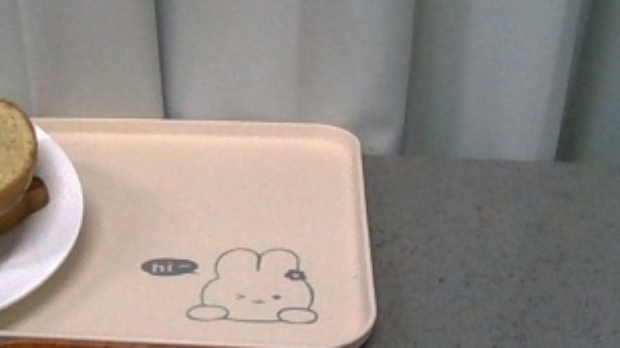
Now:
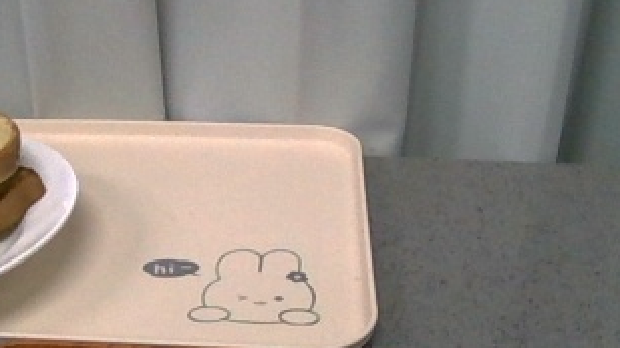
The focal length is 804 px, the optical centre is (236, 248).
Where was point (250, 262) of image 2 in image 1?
[249, 261]
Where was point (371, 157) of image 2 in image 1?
[369, 156]
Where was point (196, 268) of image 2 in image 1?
[194, 267]
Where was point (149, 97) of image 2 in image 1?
[148, 95]
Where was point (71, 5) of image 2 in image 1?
[69, 3]
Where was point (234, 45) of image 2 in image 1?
[233, 43]
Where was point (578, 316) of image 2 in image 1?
[577, 315]
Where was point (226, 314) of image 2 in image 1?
[224, 313]
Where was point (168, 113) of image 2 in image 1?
[166, 112]
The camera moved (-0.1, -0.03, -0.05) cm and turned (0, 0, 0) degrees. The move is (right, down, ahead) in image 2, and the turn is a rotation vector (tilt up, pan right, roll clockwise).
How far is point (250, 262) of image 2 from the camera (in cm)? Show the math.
Match in image 1: (249, 261)
Lens distortion: small
Corrected for the turn = (249, 261) rotated by (0, 0, 0) degrees = (249, 261)
Disparity in x = 249 − 250 = -1 px, too small to triangulate
Estimated depth ≈ 47.9 cm
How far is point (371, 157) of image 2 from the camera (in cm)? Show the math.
Match in image 1: (369, 156)
Lens distortion: small
Corrected for the turn = (369, 156) rotated by (0, 0, 0) degrees = (369, 156)
Disparity in x = 369 − 371 = -2 px, too small to triangulate
Estimated depth ≈ 60.3 cm
